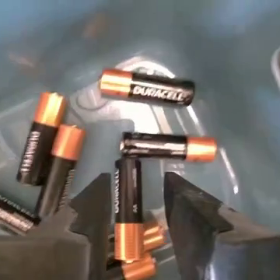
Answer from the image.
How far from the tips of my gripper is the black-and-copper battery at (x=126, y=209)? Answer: about 1.8 cm
